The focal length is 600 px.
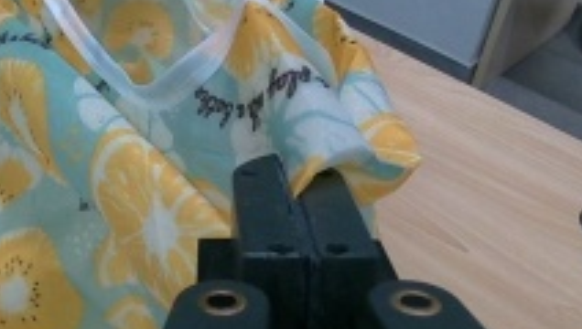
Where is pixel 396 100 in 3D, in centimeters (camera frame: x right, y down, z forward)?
(9.4, -5.9, 55.4)

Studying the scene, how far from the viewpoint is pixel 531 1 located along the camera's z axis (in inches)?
62.69

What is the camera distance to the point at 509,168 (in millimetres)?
498

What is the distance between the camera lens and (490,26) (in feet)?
5.054

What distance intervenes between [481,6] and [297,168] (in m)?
1.533

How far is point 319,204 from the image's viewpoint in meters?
0.096

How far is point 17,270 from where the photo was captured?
0.552 ft

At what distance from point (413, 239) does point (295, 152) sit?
32.2 centimetres

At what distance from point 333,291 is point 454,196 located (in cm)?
40.1

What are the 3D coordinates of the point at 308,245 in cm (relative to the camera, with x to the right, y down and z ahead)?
(0.2, 1.2, 8.6)

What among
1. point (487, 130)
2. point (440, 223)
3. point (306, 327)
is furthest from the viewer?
point (487, 130)

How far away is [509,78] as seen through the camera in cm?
172.9

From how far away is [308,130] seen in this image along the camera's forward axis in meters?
0.121

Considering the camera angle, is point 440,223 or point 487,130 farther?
point 487,130

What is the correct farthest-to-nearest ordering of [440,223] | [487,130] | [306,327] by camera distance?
[487,130] > [440,223] > [306,327]

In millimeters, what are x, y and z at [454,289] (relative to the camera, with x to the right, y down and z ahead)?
(104, 81, 397)

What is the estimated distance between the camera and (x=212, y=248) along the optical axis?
93mm

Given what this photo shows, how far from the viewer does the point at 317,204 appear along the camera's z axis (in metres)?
0.096

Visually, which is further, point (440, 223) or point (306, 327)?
point (440, 223)

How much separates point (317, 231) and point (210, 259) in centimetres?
1.7

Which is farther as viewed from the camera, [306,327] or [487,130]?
[487,130]

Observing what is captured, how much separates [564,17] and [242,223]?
2060 mm
